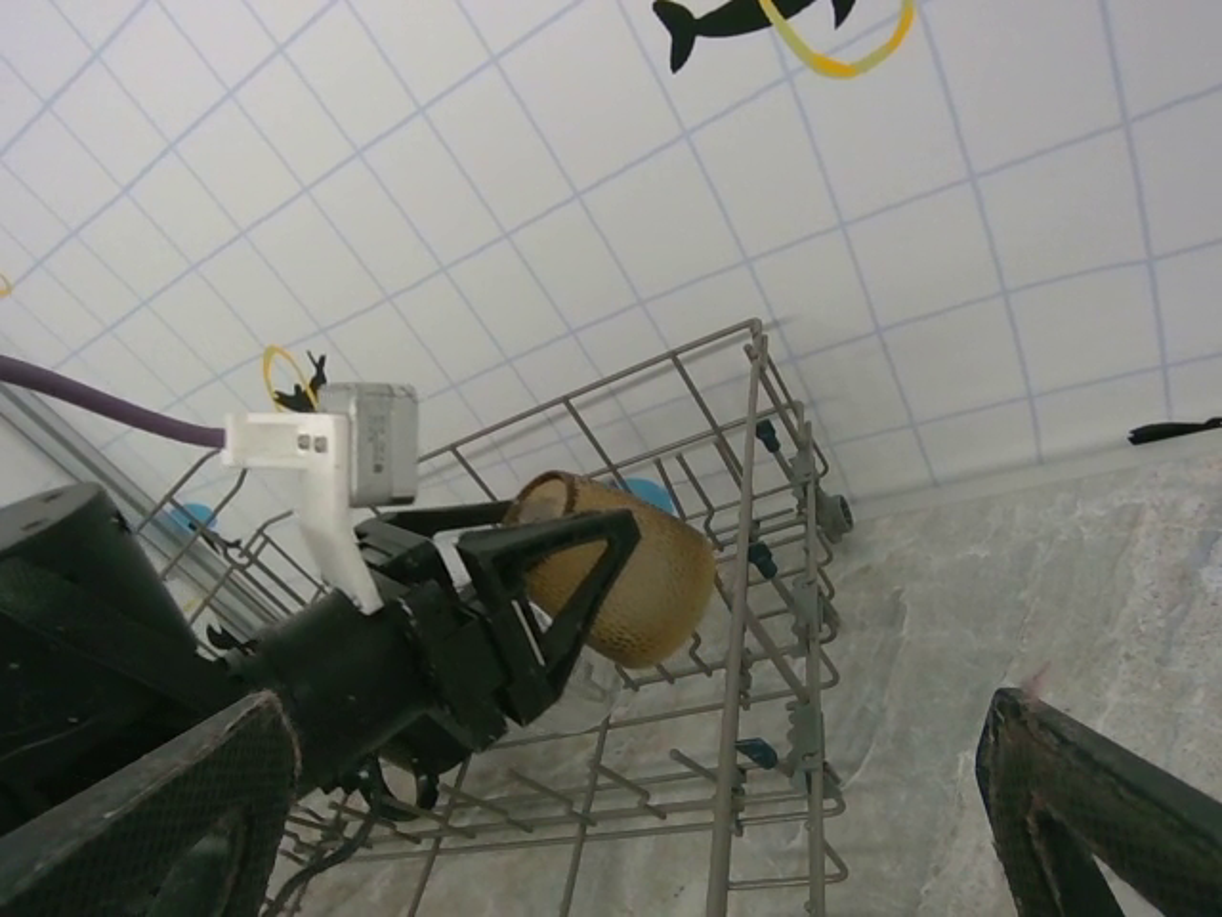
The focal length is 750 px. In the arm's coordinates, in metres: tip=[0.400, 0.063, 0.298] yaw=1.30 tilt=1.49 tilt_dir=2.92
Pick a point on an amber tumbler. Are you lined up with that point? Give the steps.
Amber tumbler: pixel (659, 579)
Going straight down, the gripper lands: below the image
Offset right in the image ≈ -0.056 m
Offset up in the image ≈ 0.183 m
Image right, in the arm's axes = (cos(yaw), sin(yaw)) = (cos(1.30), sin(1.30)) = (0.267, 0.964)
Image up, in the arm's axes = (-sin(yaw), cos(yaw)) = (-0.964, 0.267)
Move = offset right × image right + offset up × image up = -0.056 × (0.267, 0.964) + 0.183 × (-0.964, 0.267) = (-0.191, -0.005) m
Goal = tip + move = (0.400, 0.063) + (-0.191, -0.005) = (0.209, 0.058) m
Distance to move = √((-0.191)² + (-0.005)²) = 0.191 m
Lined up (within 0.02 m)? 0.191 ≥ 0.02, so no
